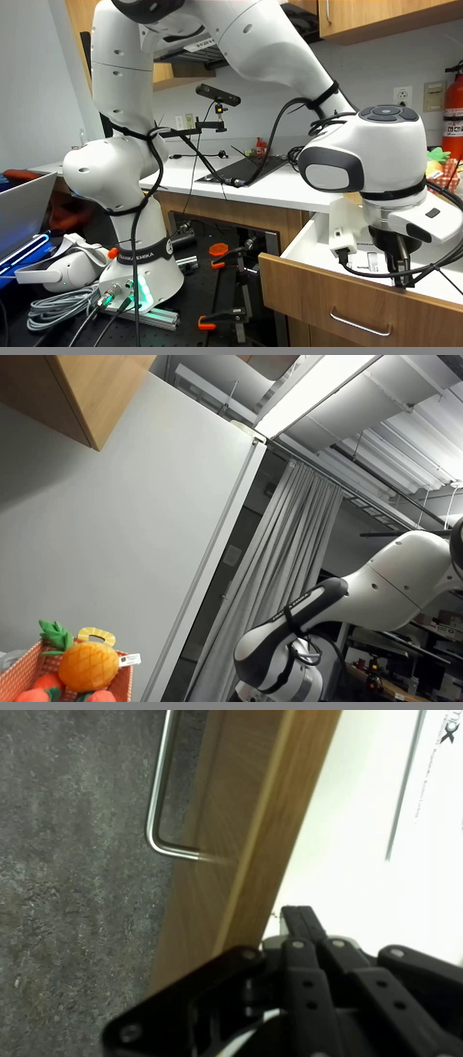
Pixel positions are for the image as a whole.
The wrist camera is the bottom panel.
Give me the depth of the surface at (112, 743). Answer in centimeters. Number only.
Answer:
86.2
Is the surface at (94, 958) farther from the camera than the surface at (111, 841)? Write 1 for yes and 0 for no.
Answer:
1
How far off is the surface at (85, 919) from whoever took this picture, in centimeters? Number only.
Answer:
105.0
Range to the surface at (28, 960), in centimeters? Number only.
Answer:
107.6
What margin of depth does the surface at (61, 1017) have over the surface at (1, 913), in centimeters? Number only.
Answer:
18.9
